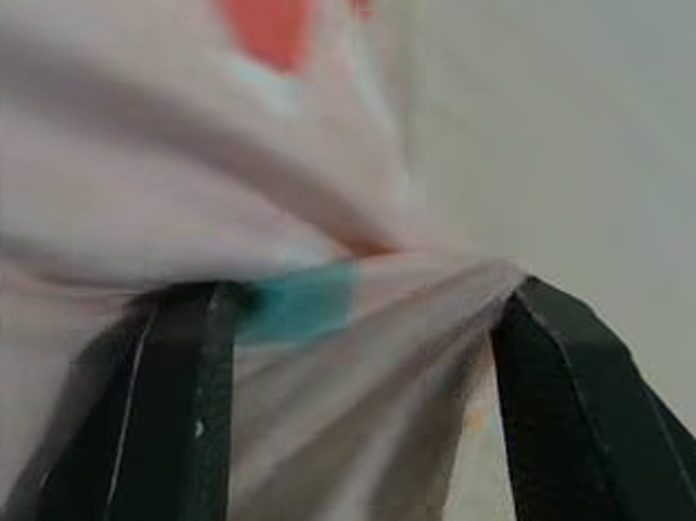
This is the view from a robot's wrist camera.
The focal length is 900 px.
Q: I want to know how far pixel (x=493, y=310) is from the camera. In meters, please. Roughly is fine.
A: around 0.10 m
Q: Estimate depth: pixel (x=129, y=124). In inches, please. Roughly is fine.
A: around 3 in
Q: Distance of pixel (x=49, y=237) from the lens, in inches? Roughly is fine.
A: around 3 in
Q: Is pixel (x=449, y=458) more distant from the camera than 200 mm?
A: no
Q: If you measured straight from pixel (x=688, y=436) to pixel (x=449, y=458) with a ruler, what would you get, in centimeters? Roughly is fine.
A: around 4 cm
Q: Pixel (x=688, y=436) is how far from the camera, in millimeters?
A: around 91 mm
